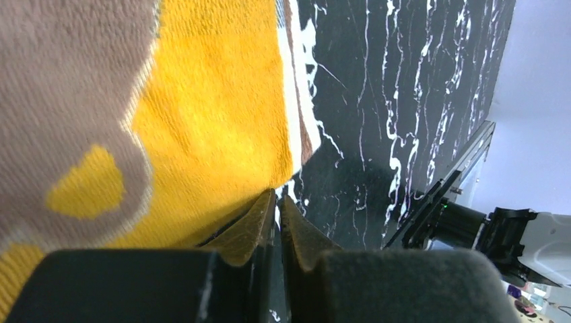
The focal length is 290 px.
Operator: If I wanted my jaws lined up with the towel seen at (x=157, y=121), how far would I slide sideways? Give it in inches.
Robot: 1.5 in left, approximately.
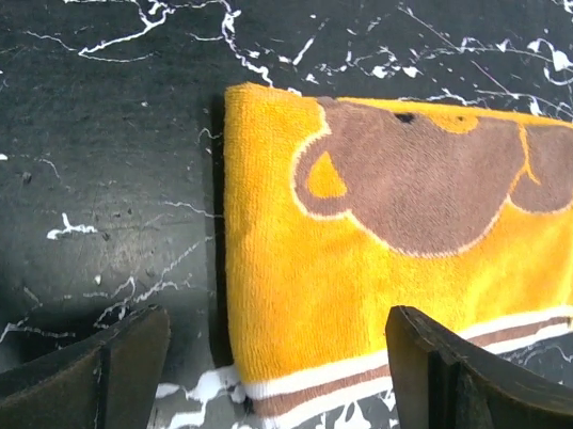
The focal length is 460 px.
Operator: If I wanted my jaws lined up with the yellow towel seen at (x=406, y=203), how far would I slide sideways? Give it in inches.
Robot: 2.4 in right, approximately.
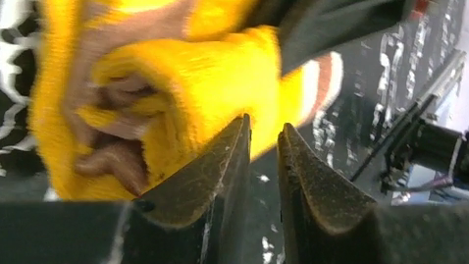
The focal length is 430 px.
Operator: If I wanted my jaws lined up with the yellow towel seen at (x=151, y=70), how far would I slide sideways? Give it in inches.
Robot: 1.4 in left, approximately.
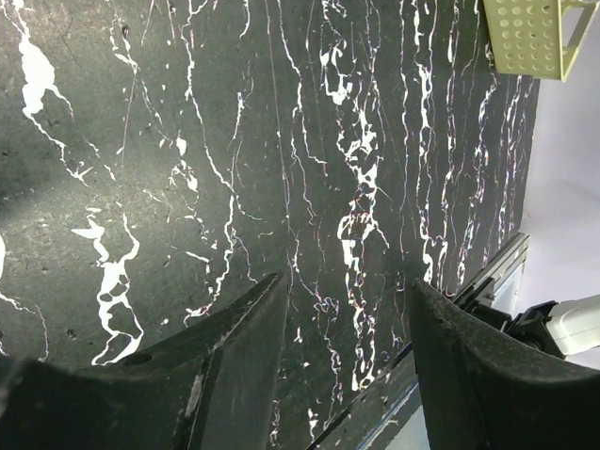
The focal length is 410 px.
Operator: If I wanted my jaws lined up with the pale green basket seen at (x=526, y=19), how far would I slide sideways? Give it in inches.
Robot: 7.5 in right, approximately.
